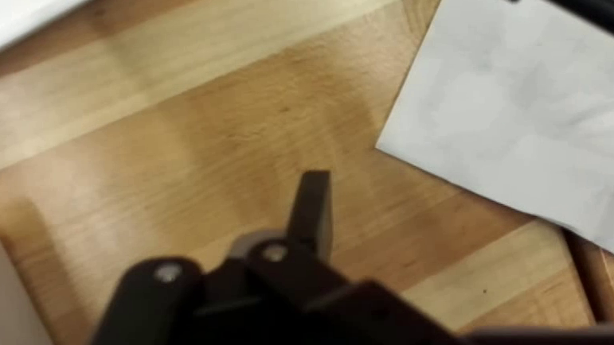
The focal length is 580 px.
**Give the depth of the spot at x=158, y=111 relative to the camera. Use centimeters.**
~21.3 centimeters

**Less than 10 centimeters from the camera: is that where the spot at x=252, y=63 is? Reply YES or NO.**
NO

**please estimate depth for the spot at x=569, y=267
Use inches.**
~9.8 inches

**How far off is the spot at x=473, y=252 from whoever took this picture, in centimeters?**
~24.0 centimeters

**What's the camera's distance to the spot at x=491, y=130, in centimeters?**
~23.2 centimeters

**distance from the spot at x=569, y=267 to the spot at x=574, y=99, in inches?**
~2.9 inches

